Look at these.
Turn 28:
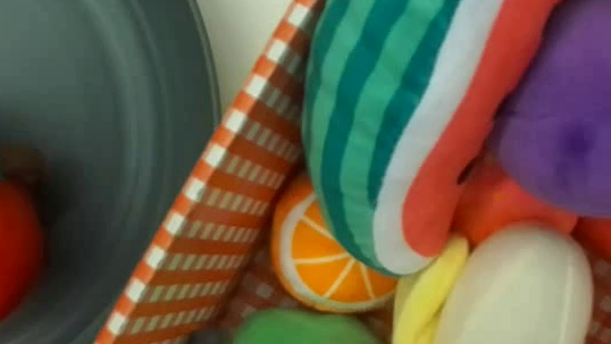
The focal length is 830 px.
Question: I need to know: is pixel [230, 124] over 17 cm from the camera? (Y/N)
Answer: Y.

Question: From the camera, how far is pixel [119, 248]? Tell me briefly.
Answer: Maybe 31.4 cm.

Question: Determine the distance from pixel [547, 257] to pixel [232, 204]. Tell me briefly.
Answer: Around 9.5 cm.

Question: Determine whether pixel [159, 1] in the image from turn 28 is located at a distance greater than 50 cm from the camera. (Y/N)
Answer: N.

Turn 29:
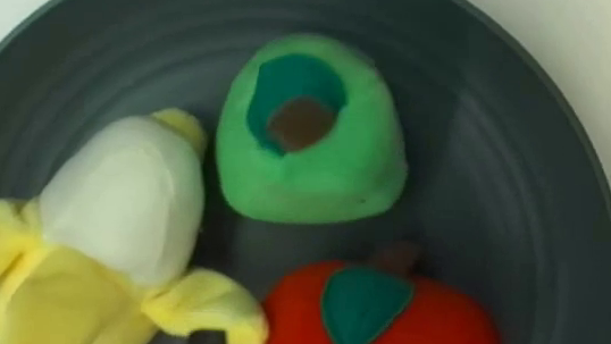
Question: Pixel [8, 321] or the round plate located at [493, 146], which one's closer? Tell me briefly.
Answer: Pixel [8, 321] is nearer.

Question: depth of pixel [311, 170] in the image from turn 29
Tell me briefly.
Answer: Depth: 23.3 cm.

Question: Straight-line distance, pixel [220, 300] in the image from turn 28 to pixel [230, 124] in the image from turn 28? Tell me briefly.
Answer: Around 10.2 cm, point to point.

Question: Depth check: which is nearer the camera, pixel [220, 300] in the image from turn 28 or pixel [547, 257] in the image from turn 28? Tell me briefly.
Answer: The nearer one is pixel [547, 257] in the image from turn 28.

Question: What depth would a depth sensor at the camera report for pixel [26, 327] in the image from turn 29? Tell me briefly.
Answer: 24.1 cm, roughly.

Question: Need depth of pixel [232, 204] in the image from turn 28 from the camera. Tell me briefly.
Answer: Close to 25.3 cm.

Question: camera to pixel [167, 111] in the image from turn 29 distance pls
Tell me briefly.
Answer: 29.2 cm from the camera.

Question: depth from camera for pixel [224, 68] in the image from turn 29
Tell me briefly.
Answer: It's 31.1 cm away.

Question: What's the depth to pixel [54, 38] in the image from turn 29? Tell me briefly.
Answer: That's 29.0 cm.

